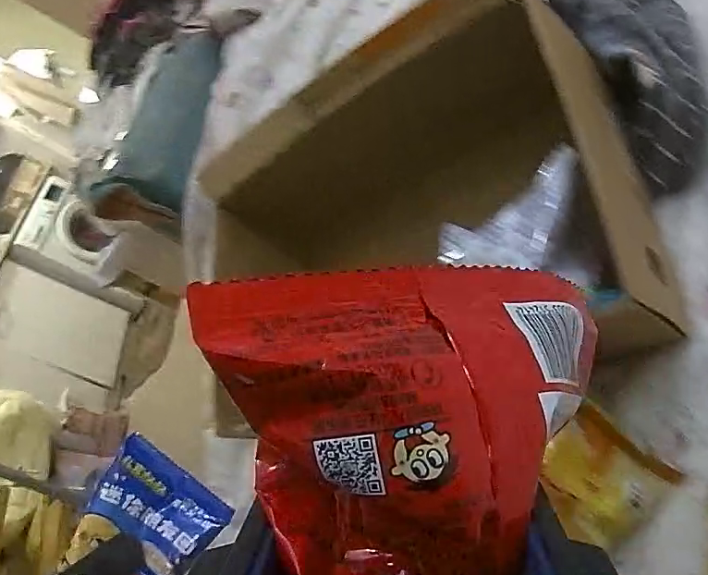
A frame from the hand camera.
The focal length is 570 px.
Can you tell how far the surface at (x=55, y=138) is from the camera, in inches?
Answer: 112.1 inches
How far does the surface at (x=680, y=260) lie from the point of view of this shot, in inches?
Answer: 10.6 inches
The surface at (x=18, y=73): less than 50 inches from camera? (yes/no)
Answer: no
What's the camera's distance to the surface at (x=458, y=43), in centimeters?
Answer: 29.5 centimeters
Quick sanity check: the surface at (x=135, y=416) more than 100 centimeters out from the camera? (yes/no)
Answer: yes
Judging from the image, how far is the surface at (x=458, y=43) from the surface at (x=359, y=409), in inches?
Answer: 10.4 inches
